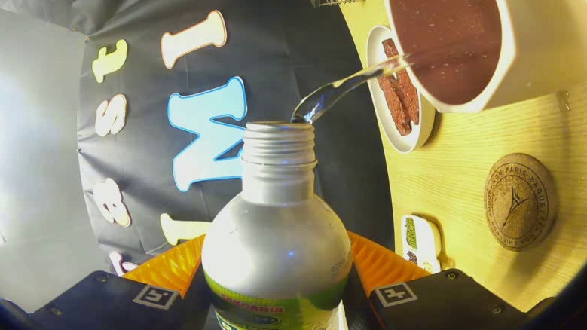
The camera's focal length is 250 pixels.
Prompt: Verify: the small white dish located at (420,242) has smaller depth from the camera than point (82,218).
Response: Yes

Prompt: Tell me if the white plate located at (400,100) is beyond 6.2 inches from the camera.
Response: Yes

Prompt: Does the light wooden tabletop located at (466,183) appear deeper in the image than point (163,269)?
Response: Yes

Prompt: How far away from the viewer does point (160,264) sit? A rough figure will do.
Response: 9 centimetres

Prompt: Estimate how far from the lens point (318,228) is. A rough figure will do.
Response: 9 centimetres

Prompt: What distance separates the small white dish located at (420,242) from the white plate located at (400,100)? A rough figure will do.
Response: 23 centimetres

